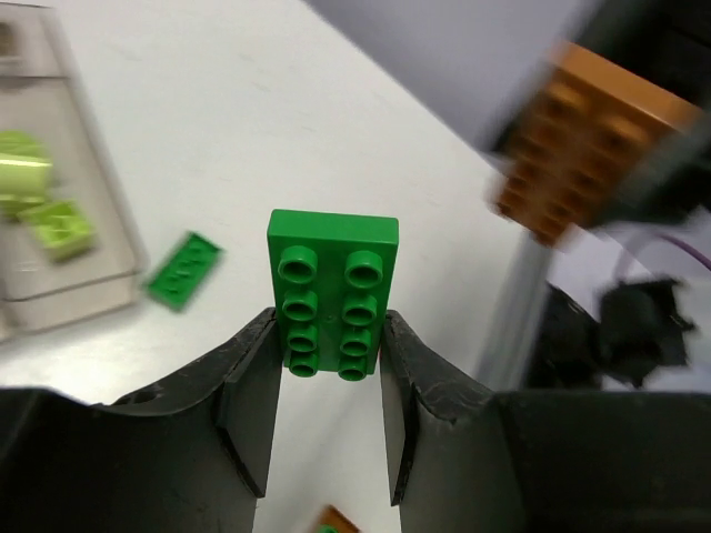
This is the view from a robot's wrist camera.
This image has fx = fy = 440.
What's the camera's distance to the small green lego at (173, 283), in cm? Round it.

It's roughly 34 cm from the lens.

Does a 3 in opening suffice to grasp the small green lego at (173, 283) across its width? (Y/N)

Y.

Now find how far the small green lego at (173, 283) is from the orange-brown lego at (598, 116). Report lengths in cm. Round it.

They're about 31 cm apart.

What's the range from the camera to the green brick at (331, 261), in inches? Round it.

4 in, roughly.

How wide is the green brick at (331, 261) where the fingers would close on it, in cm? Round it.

About 3 cm, judging by the image.

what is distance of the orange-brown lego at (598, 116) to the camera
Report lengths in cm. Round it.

It's roughly 11 cm from the lens.

